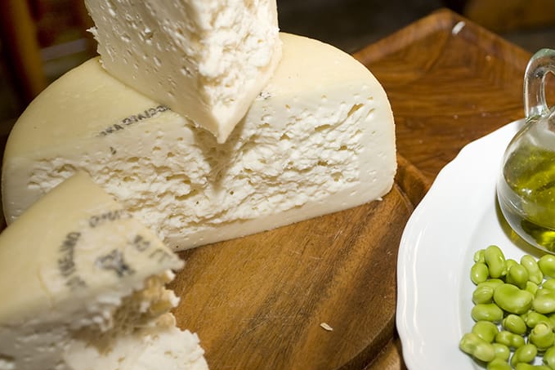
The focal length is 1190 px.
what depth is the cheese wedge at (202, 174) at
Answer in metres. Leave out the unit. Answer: 0.786
